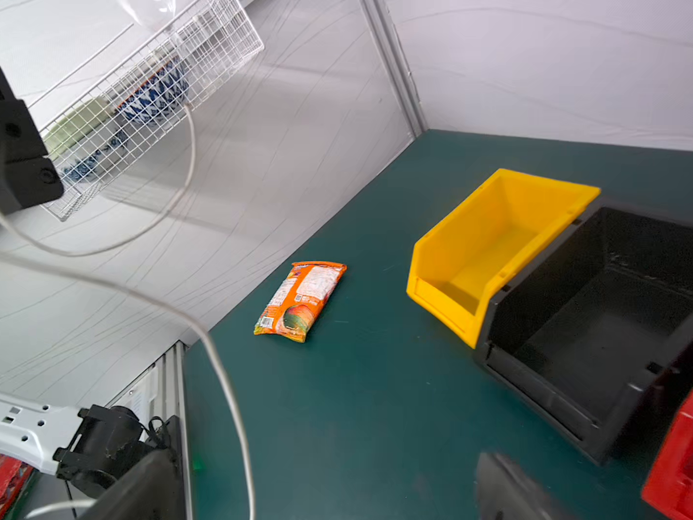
end effector advance needed to reach the black bin located at (606, 328): 0.204 metres
end effector advance needed to reach the yellow bin located at (470, 254): 0.340 metres
the black bin located at (606, 328) left-right offset relative to the gripper: right by 0.271 metres
sideways move to the yellow bin located at (470, 254): right by 0.191 metres
